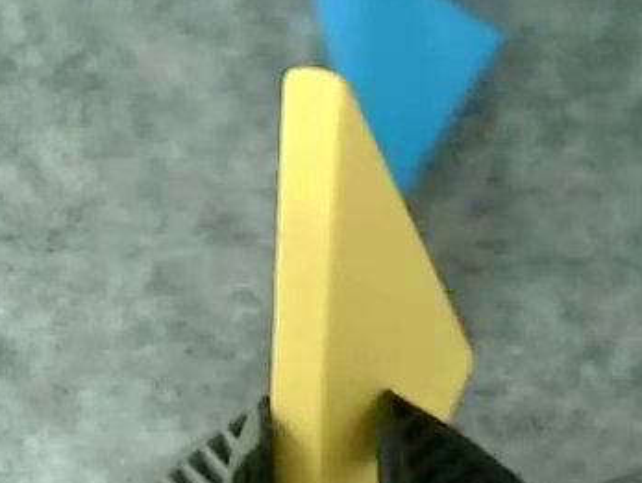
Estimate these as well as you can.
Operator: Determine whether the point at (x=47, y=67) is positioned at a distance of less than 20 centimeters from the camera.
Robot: yes
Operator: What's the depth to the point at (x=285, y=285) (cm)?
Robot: approximately 11.0 centimeters
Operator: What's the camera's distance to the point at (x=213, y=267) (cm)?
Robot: approximately 12.5 centimeters
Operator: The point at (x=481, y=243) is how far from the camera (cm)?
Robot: approximately 12.3 centimeters
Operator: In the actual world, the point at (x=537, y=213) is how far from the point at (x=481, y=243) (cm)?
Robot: approximately 0.9 centimeters
